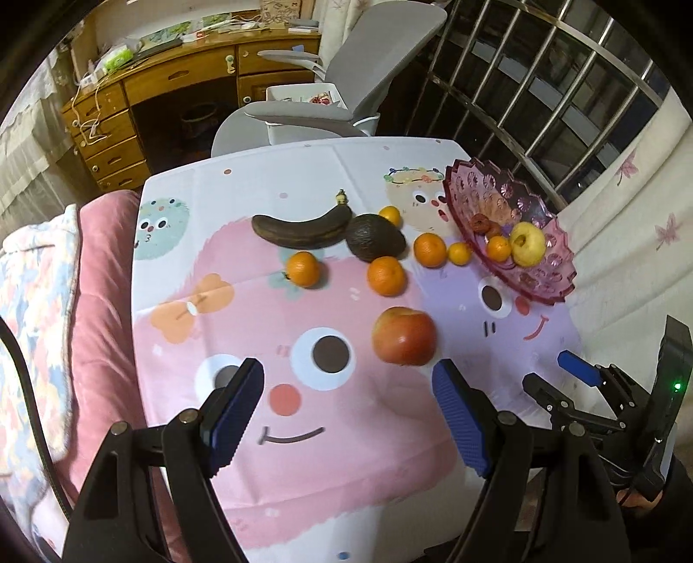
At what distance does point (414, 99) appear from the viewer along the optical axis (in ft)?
2.53

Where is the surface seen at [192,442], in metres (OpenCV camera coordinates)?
(-0.046, 0.045, 0.062)

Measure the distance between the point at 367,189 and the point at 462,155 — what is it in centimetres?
29.5

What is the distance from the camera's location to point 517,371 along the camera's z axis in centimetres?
31.1

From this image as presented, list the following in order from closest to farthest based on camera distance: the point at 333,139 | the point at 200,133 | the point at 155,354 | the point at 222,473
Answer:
the point at 222,473 → the point at 155,354 → the point at 333,139 → the point at 200,133

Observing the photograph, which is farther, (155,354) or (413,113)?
(413,113)

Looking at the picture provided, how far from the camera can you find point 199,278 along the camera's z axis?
11.56 inches

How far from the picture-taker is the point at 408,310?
10.60 inches

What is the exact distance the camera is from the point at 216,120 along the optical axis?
1145 mm

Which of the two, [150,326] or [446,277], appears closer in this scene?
[150,326]

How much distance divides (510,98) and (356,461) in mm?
815

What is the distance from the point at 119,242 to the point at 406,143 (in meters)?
0.68

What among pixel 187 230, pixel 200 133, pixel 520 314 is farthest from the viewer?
pixel 200 133

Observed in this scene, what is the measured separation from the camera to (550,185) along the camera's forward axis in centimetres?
44.4

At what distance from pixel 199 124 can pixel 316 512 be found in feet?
5.49

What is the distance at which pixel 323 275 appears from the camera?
1.058 feet

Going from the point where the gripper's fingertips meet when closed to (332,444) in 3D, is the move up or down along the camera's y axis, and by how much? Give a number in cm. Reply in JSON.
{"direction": "down", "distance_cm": 12.0}

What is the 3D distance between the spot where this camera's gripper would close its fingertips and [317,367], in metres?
0.15

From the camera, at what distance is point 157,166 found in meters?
1.01

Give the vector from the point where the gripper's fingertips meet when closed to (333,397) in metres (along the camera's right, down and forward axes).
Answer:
(-0.012, 0.074, 0.136)

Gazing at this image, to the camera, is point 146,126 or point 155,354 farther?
point 146,126

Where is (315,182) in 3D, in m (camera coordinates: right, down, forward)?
(-0.046, -0.173, 0.386)

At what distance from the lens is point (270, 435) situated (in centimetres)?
23.9

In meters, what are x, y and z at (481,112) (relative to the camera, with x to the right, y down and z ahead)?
(0.377, -0.504, 0.542)

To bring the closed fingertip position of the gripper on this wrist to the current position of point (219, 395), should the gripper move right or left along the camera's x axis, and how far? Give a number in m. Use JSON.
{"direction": "left", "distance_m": 0.046}

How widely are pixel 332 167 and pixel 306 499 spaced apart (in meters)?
0.46

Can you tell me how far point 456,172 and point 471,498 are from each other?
46.7cm
